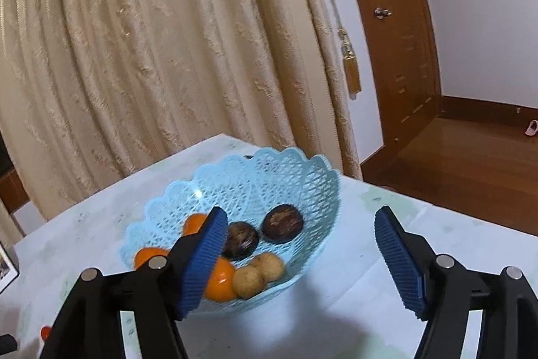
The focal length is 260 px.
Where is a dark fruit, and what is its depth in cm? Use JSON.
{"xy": [284, 223], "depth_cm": 22.4}
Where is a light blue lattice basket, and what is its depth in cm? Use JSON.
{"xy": [247, 187], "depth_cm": 29.9}
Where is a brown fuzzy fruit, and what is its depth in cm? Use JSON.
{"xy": [249, 281], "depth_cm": 15.8}
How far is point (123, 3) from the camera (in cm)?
48.9
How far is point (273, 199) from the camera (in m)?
0.283
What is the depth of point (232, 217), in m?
0.283
